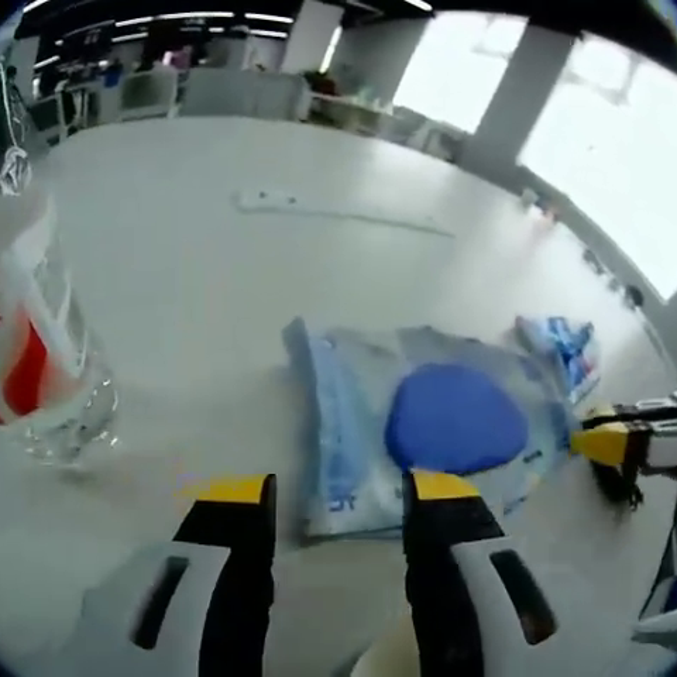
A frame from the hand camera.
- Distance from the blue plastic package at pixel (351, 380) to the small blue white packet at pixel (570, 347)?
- I get 253 mm.
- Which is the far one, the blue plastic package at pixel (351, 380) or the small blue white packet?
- The small blue white packet is deeper.
